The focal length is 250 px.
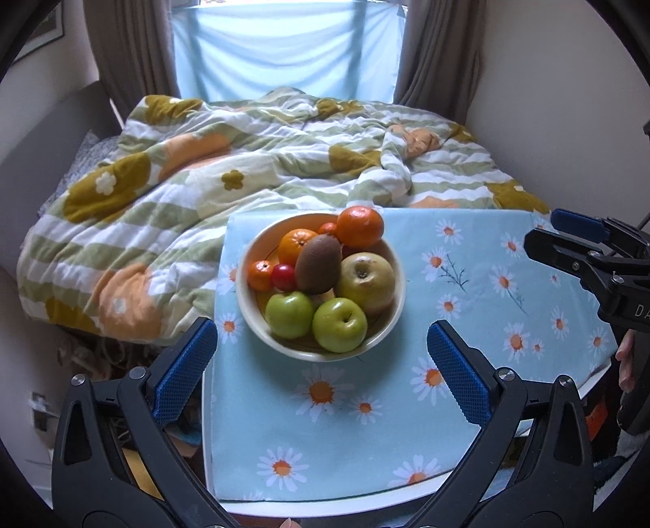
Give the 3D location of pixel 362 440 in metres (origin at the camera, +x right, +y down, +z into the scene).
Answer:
(0.042, 0.205, 0.207)

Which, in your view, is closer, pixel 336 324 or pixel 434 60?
pixel 336 324

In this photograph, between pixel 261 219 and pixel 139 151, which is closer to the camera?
pixel 261 219

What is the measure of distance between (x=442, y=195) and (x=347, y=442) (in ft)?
2.315

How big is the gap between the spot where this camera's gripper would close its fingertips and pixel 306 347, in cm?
15.0

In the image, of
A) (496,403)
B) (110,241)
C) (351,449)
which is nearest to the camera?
(496,403)

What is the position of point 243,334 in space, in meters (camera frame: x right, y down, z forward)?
(-0.094, 0.102, 0.275)

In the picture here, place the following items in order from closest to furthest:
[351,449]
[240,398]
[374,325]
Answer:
1. [351,449]
2. [240,398]
3. [374,325]

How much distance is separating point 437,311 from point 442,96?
1.464 metres

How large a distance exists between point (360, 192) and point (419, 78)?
42.04 inches

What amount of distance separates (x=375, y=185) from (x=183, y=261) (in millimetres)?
500

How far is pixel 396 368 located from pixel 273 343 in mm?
143

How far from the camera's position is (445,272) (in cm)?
34.1

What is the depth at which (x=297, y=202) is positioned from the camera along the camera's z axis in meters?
0.628

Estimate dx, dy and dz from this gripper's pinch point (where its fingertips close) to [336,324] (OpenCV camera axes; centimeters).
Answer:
(1.3, 3.5, 9.3)

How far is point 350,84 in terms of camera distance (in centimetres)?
128.3

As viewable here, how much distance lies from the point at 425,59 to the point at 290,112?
834mm

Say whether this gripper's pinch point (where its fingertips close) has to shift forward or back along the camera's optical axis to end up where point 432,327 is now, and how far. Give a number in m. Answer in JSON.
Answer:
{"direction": "back", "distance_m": 0.026}

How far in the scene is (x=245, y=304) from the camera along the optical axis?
263 millimetres

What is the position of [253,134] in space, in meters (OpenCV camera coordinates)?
(-0.252, -0.412, 0.815)

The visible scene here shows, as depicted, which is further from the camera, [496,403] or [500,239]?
[500,239]

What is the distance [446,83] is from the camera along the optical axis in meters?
1.122

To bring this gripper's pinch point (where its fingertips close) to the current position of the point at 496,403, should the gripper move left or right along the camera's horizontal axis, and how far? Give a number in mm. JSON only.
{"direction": "right", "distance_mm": 55}

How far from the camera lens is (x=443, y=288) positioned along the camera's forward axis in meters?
0.325

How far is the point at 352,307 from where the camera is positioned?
9.21 inches

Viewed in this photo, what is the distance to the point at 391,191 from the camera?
0.629 m

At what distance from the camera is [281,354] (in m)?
0.264
